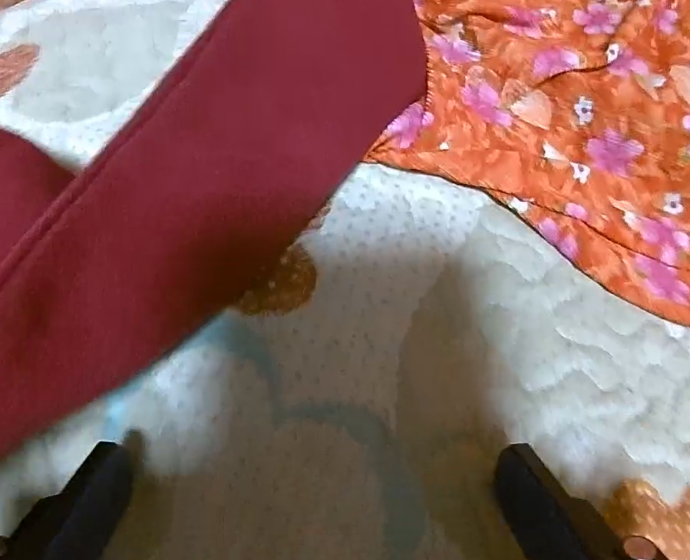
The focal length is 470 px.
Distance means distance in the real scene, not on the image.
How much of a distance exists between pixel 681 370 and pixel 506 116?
4.75 inches

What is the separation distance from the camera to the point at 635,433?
125mm

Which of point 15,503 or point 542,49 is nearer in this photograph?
point 15,503

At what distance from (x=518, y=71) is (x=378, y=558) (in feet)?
0.65

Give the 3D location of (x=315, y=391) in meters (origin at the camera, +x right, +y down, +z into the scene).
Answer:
(-0.008, 0.030, 0.127)

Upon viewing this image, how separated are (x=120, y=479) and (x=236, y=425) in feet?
0.11

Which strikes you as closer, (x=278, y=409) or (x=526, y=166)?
(x=278, y=409)

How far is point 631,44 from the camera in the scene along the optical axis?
179mm

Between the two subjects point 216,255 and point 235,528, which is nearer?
point 235,528

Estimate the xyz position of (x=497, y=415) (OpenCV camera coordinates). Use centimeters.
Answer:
(4.4, 3.8, 12.7)

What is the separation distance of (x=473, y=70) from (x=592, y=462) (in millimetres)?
165

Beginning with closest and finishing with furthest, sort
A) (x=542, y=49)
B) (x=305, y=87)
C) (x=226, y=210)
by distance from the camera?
(x=226, y=210) → (x=305, y=87) → (x=542, y=49)

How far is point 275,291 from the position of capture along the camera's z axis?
0.14 metres

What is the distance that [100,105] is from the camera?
0.531 ft

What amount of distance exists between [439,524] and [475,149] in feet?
0.42

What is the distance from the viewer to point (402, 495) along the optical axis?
0.11m

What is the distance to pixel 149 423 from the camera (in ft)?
0.38

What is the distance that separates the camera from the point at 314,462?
116 mm

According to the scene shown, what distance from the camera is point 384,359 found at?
133 mm

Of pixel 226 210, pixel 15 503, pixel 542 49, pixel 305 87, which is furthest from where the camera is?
pixel 542 49

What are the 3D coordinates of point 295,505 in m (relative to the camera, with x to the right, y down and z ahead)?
(-0.012, 0.057, 0.109)

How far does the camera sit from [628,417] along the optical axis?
0.13 metres

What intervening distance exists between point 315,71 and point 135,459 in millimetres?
149
